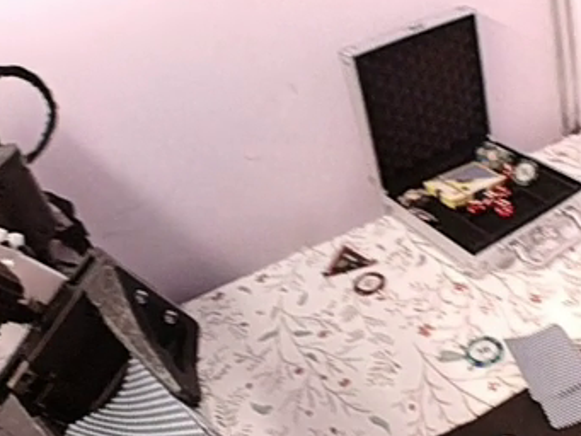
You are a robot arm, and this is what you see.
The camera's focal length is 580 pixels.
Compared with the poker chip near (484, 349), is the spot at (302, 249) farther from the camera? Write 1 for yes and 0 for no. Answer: 1
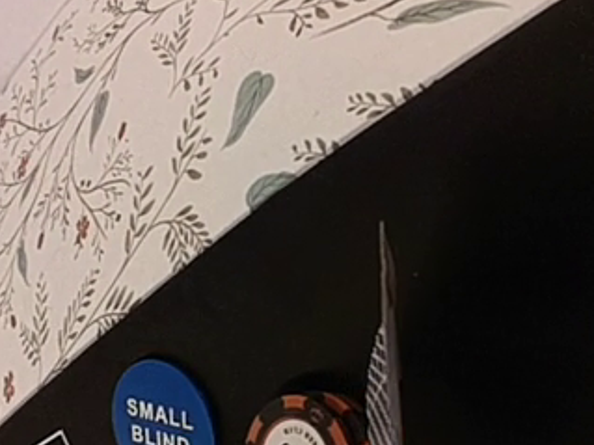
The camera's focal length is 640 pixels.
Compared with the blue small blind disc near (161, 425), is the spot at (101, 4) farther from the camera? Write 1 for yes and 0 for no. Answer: 1
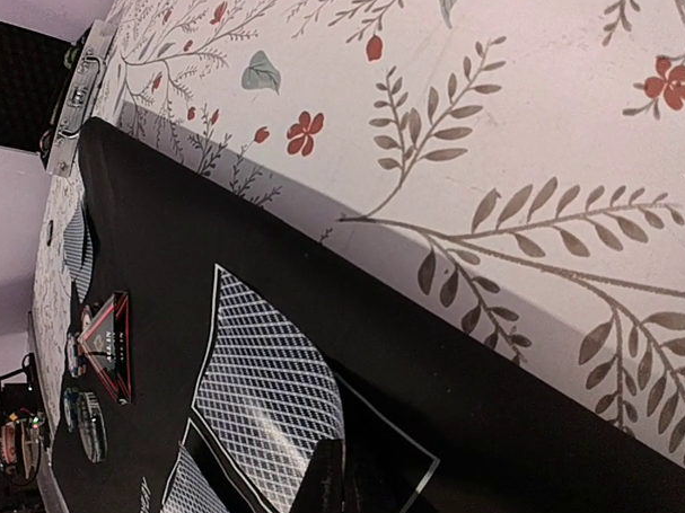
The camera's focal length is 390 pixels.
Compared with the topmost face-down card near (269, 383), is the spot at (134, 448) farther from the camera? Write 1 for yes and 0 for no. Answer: 1
